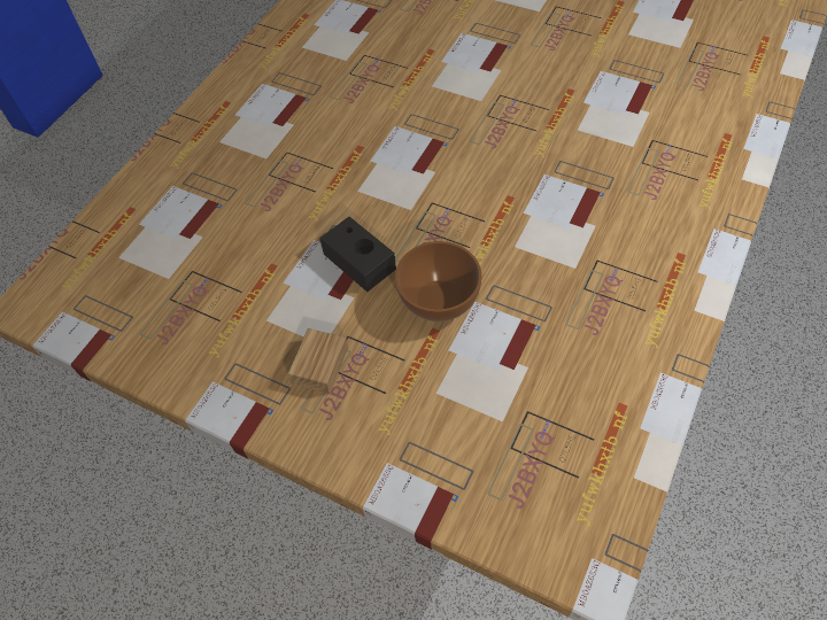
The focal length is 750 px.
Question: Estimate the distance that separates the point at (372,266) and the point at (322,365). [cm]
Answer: 13 cm

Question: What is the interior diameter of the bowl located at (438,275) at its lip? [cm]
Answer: 9 cm

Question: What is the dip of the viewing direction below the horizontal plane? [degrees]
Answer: 57 degrees

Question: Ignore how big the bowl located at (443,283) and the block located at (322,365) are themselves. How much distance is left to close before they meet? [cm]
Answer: 7 cm

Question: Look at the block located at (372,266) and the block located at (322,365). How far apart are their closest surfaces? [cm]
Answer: 8 cm

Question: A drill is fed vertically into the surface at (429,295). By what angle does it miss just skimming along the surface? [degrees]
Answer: 90 degrees

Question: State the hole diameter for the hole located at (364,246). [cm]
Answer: 2 cm

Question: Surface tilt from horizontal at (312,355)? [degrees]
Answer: 0 degrees

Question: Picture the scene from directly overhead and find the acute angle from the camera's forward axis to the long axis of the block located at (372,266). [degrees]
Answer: 40 degrees

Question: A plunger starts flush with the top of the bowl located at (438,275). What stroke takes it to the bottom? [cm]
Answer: 5 cm

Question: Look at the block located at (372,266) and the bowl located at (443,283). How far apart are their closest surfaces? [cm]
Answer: 2 cm

